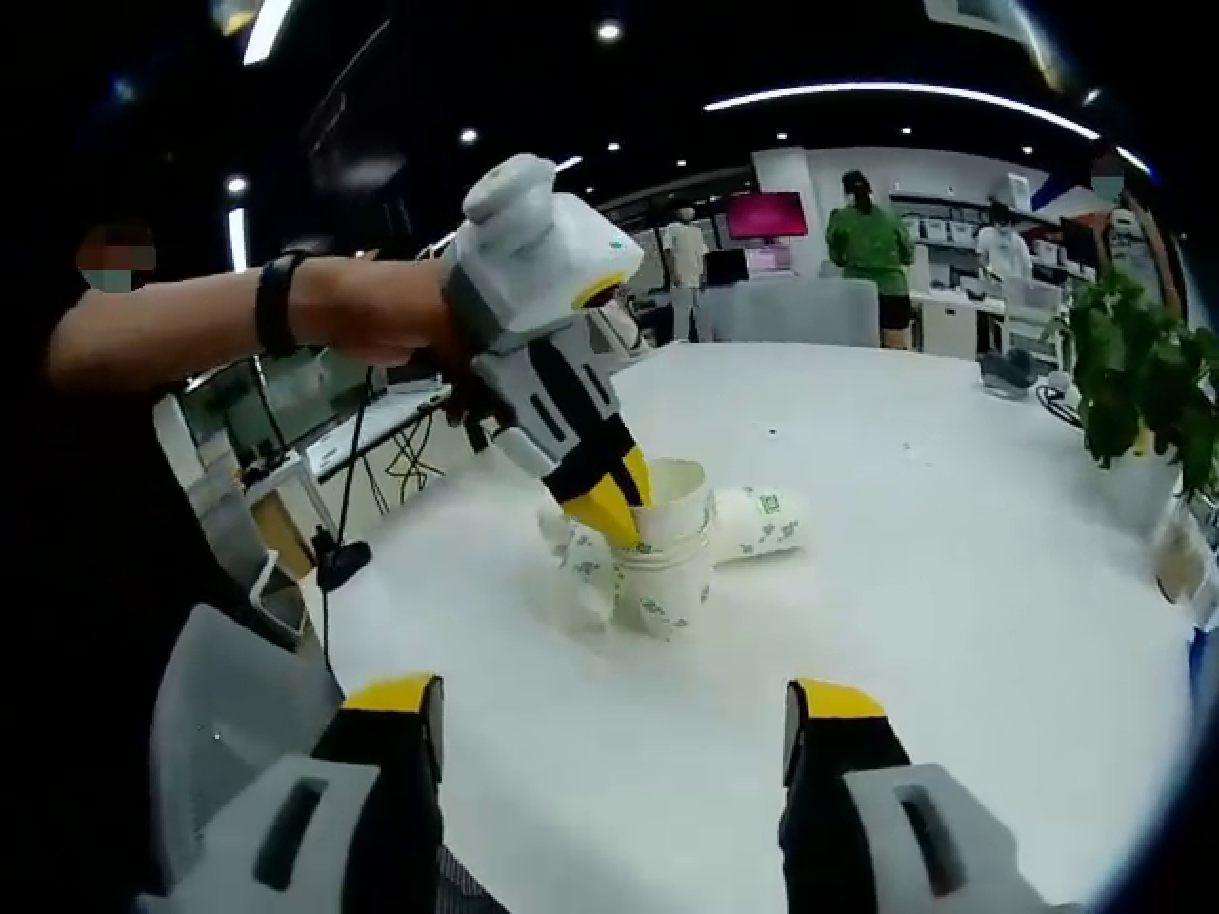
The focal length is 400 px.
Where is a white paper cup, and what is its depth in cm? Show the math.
Position in the image: (759, 522)
Edge pixels: (759, 488), (759, 555)
Apparent size = 555 - 488 = 67 px
True size ≈ 5.7 cm
Distance from the camera = focal length · true size / apparent size = 400 · 5.7 / 67 = 34.0 cm
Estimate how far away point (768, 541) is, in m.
0.317
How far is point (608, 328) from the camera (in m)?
1.376
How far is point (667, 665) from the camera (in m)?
0.273
